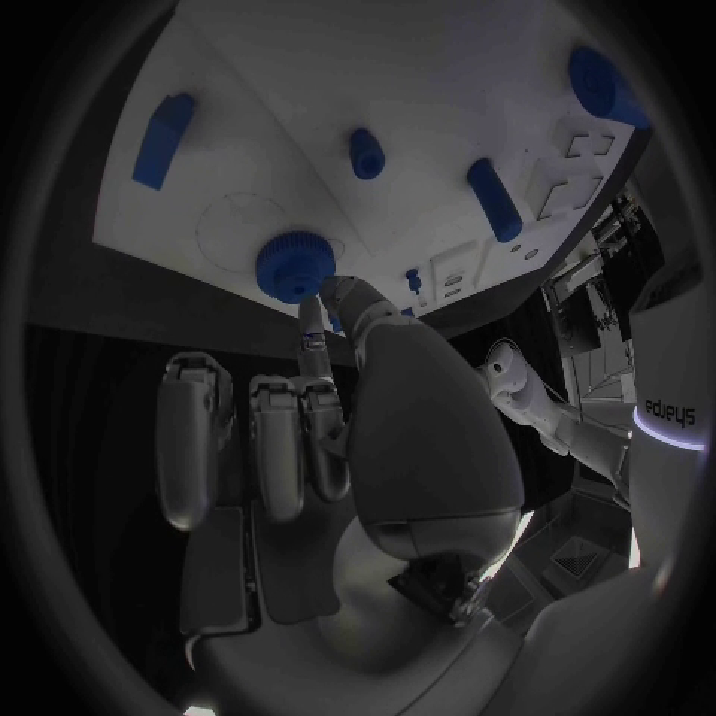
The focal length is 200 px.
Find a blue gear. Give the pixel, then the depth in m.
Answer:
(299,267), 0.123 m

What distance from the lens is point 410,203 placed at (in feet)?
0.348

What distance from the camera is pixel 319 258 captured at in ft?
0.429

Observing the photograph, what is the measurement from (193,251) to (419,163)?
0.476 feet

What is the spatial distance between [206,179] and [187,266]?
0.216 feet

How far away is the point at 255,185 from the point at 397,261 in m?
0.138

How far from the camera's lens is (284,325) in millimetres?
256

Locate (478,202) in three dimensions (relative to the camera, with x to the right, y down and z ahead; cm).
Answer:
(8.6, -8.5, 10.7)

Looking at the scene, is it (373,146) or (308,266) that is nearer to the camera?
(373,146)

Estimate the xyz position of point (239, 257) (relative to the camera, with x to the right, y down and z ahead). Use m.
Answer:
(-0.081, -0.057, 0.124)

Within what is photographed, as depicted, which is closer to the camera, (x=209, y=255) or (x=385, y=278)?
(x=209, y=255)

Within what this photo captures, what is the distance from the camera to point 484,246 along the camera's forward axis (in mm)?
181

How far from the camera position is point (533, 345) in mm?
1006

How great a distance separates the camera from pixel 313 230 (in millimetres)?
124

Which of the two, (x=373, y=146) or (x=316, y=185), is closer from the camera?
(x=373, y=146)

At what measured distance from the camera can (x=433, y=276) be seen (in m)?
0.217

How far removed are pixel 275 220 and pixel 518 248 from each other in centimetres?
26.0

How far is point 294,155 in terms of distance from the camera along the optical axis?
7.5 centimetres
